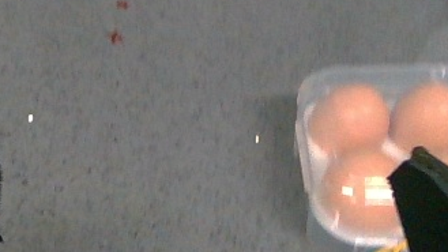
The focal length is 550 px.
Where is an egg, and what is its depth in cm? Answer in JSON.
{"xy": [347, 120], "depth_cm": 28.5}
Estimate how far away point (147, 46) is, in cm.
42.9
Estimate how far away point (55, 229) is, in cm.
30.6
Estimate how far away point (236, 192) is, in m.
0.318
